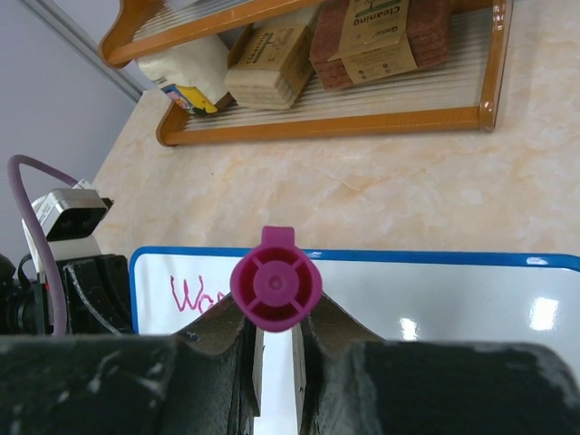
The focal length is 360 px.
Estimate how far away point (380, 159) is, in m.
0.39
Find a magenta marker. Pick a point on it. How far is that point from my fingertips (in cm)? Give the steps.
Where the fingertips would meet: pixel (281, 268), depth ≈ 14.9 cm
Magenta marker: pixel (275, 287), depth ≈ 7.4 cm
Ahead = object depth − fingertip depth = 7.4 − 14.9 = -7.5 cm
Right of the fingertips ≈ 0.1 cm
Down from the fingertips ≈ -0.6 cm
Straight-line distance = √(ahead² + right² + down²) = √((-7.5)² + 0.1² + (-0.6)²) = 7.5 cm
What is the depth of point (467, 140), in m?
0.35
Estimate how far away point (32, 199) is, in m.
0.66
